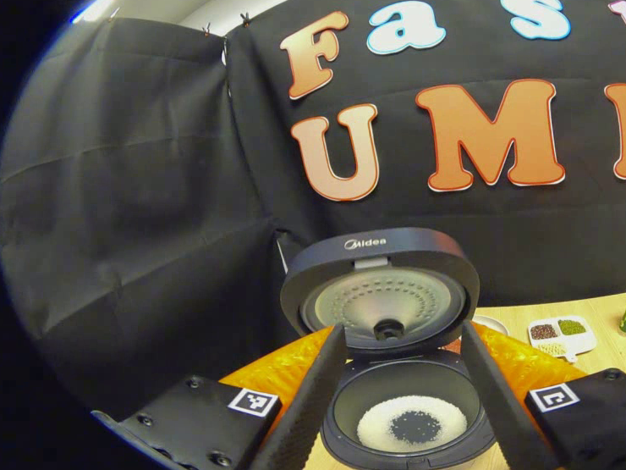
What's the z-distance of point x=589, y=167 from the camera?
1) 345 mm
2) 202 mm
1

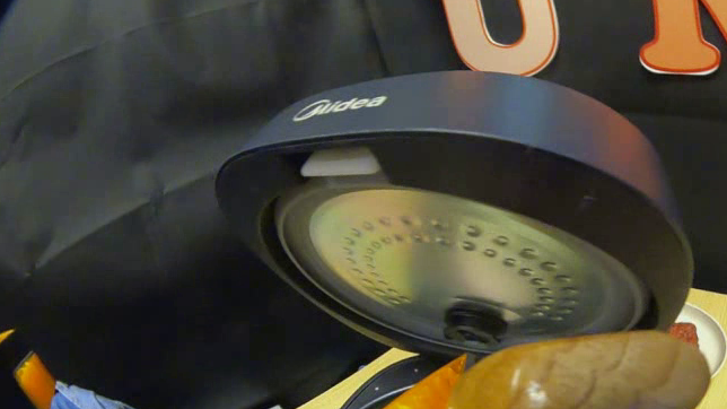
What's the z-distance of point x=651, y=156 from the camera?
1) 231 mm
2) 133 mm
3) 76 mm
4) 402 mm
3

